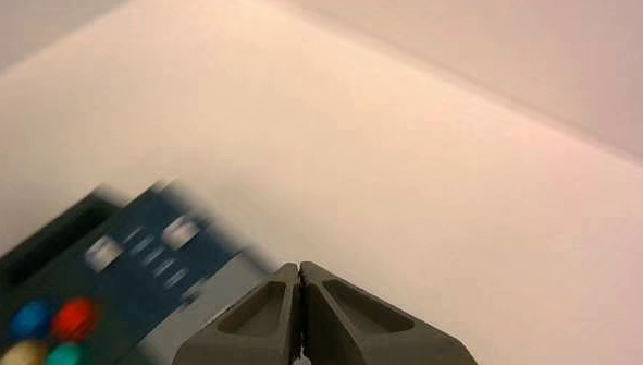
Question: point (108, 288) or point (70, 112) nearer to camera
(A) point (108, 288) (B) point (70, 112)
Answer: A

Question: point (487, 161) or point (304, 9) nearer to camera
(A) point (487, 161) (B) point (304, 9)
Answer: A

Question: Say the depth of point (598, 100).
(A) 20.6 inches (B) 13.3 inches
Answer: A

Question: Estimate how far from the lens point (152, 141) is.
(A) 21.9 inches (B) 14.6 inches
Answer: A

